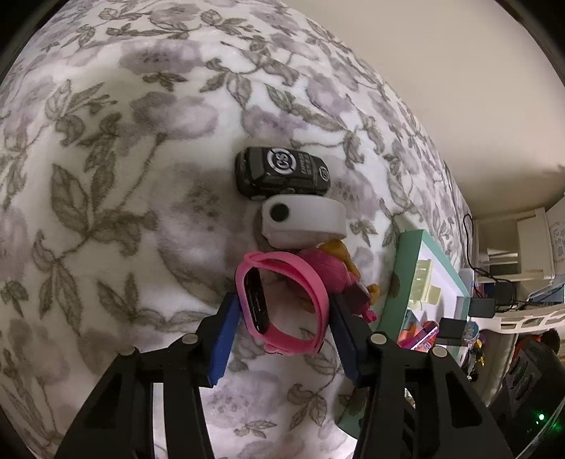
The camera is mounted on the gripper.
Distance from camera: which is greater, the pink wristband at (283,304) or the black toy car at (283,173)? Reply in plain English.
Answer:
The pink wristband, it's more distant.
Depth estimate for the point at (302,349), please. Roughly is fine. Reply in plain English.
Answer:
Approximately 117 millimeters.
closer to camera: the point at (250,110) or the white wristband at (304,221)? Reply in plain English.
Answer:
The white wristband at (304,221) is closer to the camera.
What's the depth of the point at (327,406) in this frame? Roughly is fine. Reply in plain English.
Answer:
Maybe 158 millimeters.
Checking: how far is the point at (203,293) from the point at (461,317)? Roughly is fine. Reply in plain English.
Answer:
Estimated: 469 millimeters.
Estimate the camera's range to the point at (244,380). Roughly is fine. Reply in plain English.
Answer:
About 127 millimeters from the camera.
